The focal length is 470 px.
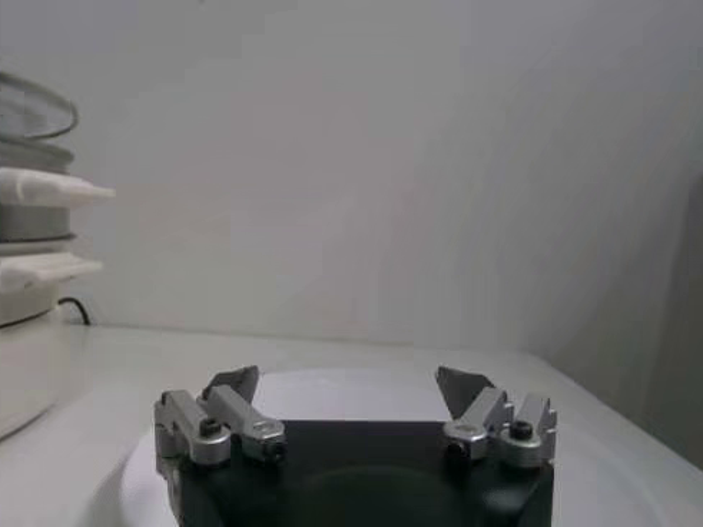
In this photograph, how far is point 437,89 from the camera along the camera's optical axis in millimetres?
661

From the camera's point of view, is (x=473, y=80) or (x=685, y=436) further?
(x=685, y=436)

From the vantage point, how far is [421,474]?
0.450ft

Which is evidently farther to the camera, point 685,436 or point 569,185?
point 685,436

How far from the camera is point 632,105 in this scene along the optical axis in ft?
2.237

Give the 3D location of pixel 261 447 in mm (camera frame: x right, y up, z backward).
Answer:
(-27, -56, -140)

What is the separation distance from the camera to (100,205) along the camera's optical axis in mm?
655

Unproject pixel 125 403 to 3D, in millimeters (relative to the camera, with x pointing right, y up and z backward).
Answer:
(-213, -131, -427)

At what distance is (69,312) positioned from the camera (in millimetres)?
666

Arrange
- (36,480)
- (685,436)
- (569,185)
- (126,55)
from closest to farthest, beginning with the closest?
(36,480) < (126,55) < (569,185) < (685,436)

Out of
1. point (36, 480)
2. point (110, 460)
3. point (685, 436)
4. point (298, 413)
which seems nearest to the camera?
point (36, 480)

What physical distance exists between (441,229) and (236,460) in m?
0.582

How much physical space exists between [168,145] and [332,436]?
1.963ft

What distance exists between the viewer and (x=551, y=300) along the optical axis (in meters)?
0.714

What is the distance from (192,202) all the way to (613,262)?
625mm

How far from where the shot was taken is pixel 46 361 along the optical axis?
0.370 m

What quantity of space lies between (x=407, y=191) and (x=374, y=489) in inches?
22.71

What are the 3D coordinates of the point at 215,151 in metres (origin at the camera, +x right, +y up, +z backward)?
(-0.193, 0.159, -0.654)

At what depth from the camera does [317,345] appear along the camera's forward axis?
2.161 feet

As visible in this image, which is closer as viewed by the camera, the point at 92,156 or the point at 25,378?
the point at 25,378

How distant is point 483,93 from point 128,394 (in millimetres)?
587

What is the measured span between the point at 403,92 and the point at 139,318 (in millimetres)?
500

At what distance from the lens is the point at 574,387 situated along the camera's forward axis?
22.86 inches
